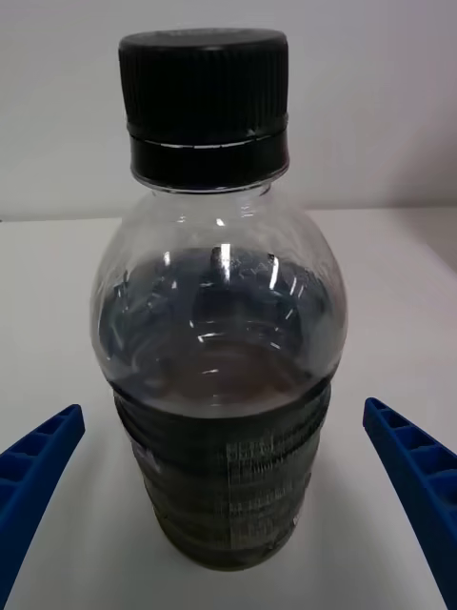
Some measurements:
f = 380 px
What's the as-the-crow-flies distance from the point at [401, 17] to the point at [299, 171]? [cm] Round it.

I'd say 14 cm.

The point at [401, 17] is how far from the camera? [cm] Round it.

31 cm from the camera.

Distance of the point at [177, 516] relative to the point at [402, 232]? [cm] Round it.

Around 35 cm.

